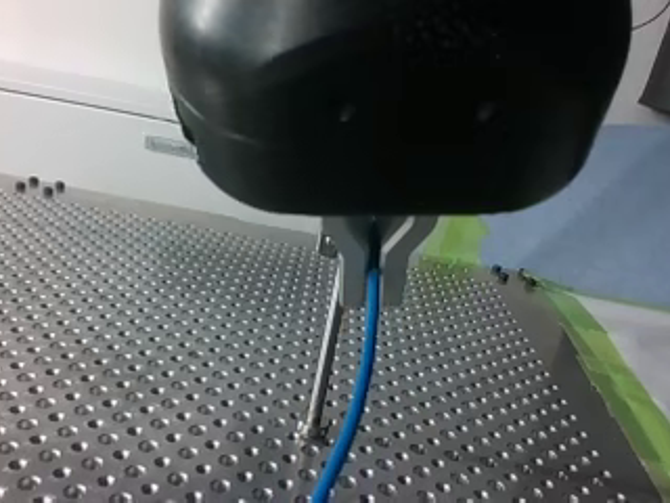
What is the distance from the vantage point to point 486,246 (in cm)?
94.5

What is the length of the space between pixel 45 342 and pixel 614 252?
0.784 meters

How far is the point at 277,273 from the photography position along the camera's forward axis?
577mm

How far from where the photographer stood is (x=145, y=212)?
67.8 cm

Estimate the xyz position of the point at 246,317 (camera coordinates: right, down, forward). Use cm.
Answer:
(-6.7, 5.0, 47.5)

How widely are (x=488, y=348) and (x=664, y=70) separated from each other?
989 mm

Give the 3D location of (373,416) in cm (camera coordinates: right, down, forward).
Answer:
(2.3, 9.8, 37.5)

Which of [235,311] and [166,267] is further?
[166,267]

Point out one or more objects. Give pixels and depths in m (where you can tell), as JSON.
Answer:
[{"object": "table", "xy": [80, 346], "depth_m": 0.388}, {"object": "thin post", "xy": [323, 363], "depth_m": 0.334}, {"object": "blue cable", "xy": [367, 367]}]

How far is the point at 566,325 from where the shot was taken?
0.593m

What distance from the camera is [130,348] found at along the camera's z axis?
39.6 centimetres

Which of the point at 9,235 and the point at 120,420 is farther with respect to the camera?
the point at 9,235

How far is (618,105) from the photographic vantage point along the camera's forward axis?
51.38 inches

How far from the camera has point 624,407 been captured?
1.483 feet

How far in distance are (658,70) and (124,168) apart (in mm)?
1030

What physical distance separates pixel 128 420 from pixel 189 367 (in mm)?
68

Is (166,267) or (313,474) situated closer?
(313,474)

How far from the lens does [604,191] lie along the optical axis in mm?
1014
